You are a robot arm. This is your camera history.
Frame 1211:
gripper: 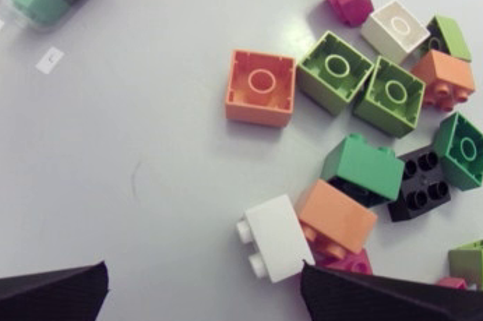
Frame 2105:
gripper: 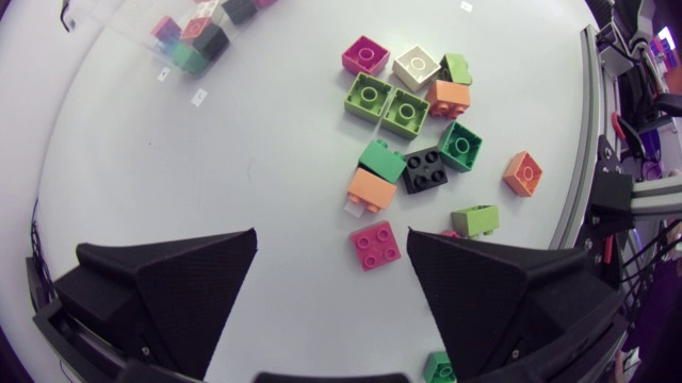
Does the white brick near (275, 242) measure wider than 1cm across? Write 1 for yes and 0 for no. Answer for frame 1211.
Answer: 1
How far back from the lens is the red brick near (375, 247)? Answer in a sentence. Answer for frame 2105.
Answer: In camera coordinates, the red brick near (375, 247) has a depth of 17.7cm.
